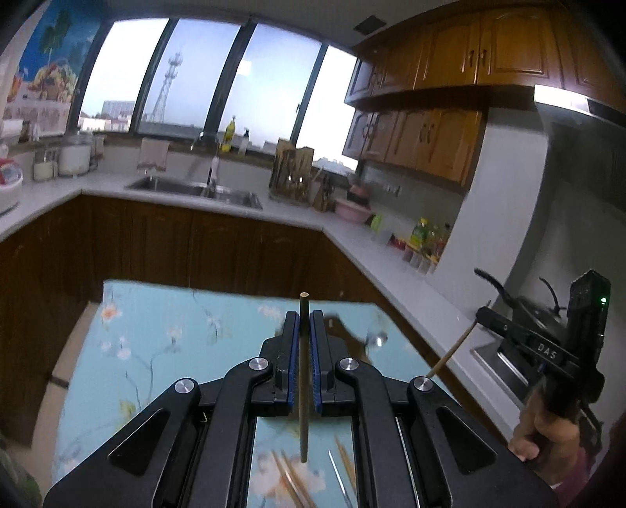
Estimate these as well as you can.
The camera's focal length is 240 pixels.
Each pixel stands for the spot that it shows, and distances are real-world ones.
How far would I have to move to get from the spot at column 227, row 202 to the spot at column 173, row 118 in a straight line? A rough figure will do.
Best guess: 96 centimetres.
Give the depth of the spot at column 130, row 366 relative to the camera. A rough figure will do.
I'd say 31 centimetres.
Which is the closer of the two, the spot at column 360, row 151 or the spot at column 227, row 202?
The spot at column 227, row 202, it seems.
what is distance of the spot at column 144, row 270 to the camera
A rough figure will do.
Somewhere near 117 centimetres.
Judging from the image, how far is the spot at column 365, row 381 from the spot at column 130, row 366? A rough figure will do.
Around 43 centimetres.
